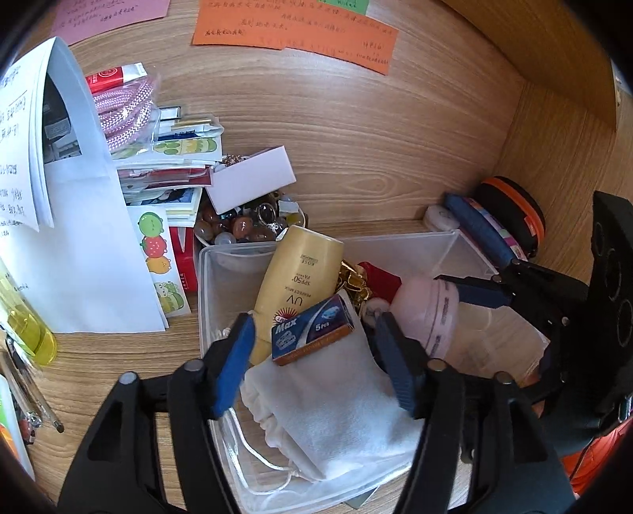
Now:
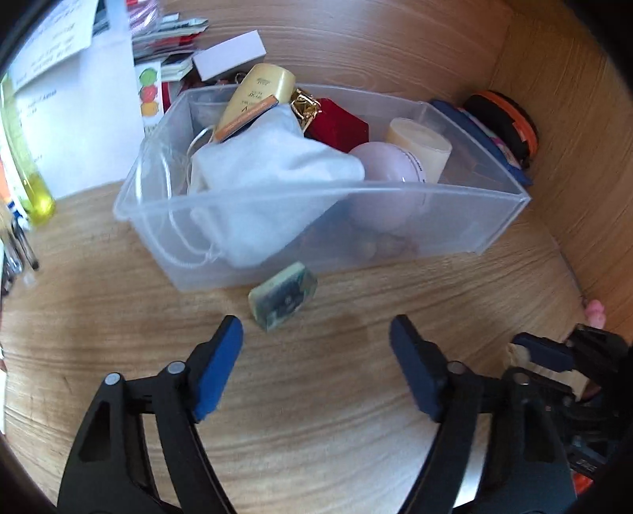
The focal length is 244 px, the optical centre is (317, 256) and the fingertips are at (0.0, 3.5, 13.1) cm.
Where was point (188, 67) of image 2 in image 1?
[199, 201]
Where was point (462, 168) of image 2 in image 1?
[489, 309]
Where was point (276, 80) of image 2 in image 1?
[323, 257]
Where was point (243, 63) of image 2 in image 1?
[268, 193]
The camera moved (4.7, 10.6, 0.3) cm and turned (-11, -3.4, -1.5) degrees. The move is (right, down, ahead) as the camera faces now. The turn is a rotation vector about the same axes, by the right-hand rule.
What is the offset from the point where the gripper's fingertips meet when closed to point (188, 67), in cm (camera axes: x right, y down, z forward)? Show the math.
In image 1: (199, 201)
Lens distortion: too large to triangulate
Estimated depth ≈ 15.5 cm
Right of the camera ≈ -12.4 cm
Down from the camera ≈ -18.3 cm
From the fingertips = (right, down, depth) - fingertips = (-12.4, -18.3, 15.5) - (0.0, 3.5, 13.1) = (-12.4, -21.8, 2.4) cm
Between the fingers? no
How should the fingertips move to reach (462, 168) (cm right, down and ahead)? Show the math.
In image 1: (489, 309)
Lens distortion: too large to triangulate
Estimated depth ≈ 19.5 cm
Right of the camera ≈ 14.1 cm
Down from the camera ≈ -8.6 cm
From the fingertips = (right, down, depth) - fingertips = (14.1, -8.6, 19.5) - (0.0, 3.5, 13.1) = (14.1, -12.1, 6.4) cm
Between the fingers? no
